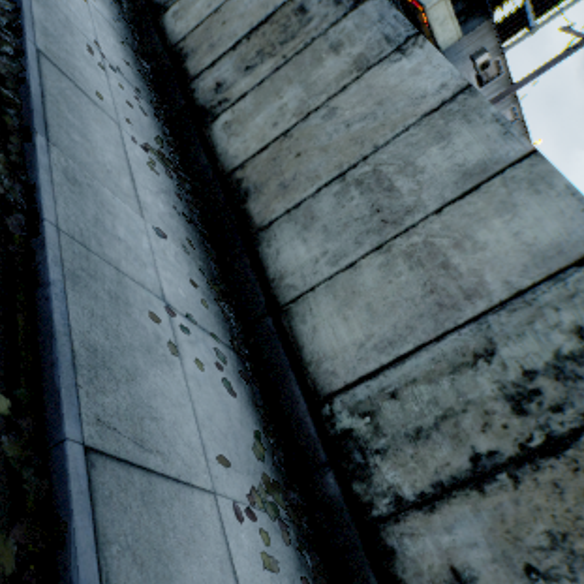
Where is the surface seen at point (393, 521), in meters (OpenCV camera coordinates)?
(0.80, 1.91, 5.16)

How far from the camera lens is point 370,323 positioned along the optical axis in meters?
6.11

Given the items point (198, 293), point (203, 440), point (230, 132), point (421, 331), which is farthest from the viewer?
point (230, 132)

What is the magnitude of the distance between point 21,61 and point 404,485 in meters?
5.46

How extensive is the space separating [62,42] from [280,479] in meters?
5.68

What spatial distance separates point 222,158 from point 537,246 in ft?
14.2

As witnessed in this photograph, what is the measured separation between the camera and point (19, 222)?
14.0 feet

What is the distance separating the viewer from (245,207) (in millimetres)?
7707

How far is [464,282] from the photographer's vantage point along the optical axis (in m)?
5.87

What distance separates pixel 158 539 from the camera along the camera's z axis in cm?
338

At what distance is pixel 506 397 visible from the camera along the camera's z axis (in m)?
5.24

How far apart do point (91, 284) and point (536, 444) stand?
363 centimetres

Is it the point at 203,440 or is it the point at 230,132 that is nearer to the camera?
the point at 203,440

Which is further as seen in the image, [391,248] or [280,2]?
[280,2]

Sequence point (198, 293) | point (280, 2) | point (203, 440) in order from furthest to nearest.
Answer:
point (280, 2), point (198, 293), point (203, 440)

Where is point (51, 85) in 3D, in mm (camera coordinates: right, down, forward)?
(-2483, -2125, 5900)

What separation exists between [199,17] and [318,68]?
3.36 metres

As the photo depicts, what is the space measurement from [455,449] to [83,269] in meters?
3.35

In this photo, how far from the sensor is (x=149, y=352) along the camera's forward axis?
458cm

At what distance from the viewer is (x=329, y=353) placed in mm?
6169

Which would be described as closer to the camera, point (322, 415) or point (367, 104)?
point (322, 415)

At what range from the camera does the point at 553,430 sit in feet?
16.3

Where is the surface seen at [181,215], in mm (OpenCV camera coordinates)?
(-1410, -954, 7360)
